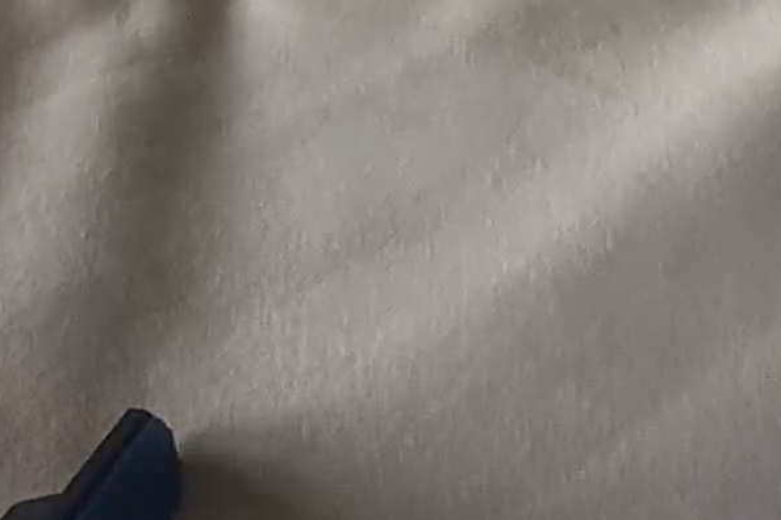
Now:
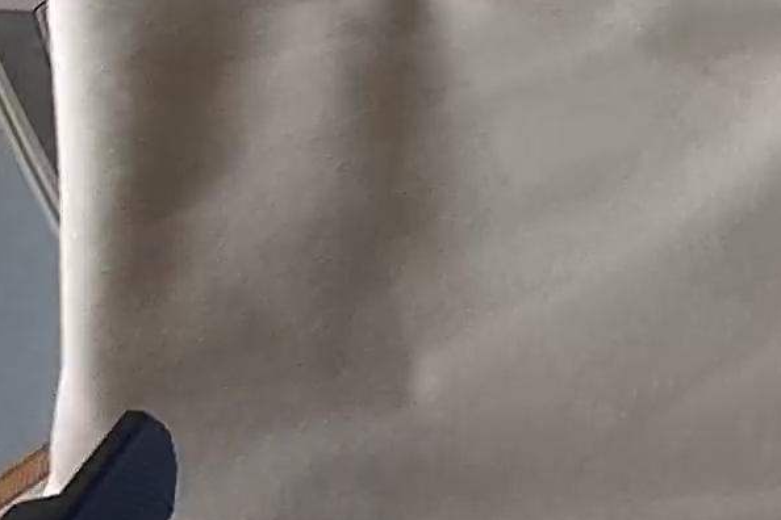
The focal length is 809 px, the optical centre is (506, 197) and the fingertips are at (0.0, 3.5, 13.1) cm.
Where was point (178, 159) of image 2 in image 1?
out of view
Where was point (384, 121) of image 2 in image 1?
[152, 167]
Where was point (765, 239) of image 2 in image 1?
[621, 292]
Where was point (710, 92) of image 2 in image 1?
[565, 95]
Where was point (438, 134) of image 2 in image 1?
[217, 178]
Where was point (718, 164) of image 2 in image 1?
[566, 190]
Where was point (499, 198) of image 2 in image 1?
[282, 253]
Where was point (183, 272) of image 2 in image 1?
out of view
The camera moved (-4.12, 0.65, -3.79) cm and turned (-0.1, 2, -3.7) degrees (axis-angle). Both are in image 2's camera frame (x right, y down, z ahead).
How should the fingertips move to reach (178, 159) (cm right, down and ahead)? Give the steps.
Same point in image 1: out of view, so can't triangulate
Depth ≈ 15.2 cm
Right of the camera ≈ -6.5 cm
Down from the camera ≈ -0.8 cm
Offset = (right, down, depth) - fingertips = (-6.5, -0.8, 15.2) - (0.0, 3.5, 13.1) = (-6.5, -4.3, 2.1) cm
Between the fingers? no
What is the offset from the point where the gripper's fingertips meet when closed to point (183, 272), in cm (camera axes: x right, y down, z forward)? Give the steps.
Same point in image 1: out of view, so can't triangulate
Depth ≈ 14.1 cm
Right of the camera ≈ -6.0 cm
Down from the camera ≈ 1.4 cm
Offset = (right, down, depth) - fingertips = (-6.0, 1.4, 14.1) - (0.0, 3.5, 13.1) = (-6.0, -2.1, 1.0) cm
Between the fingers? no
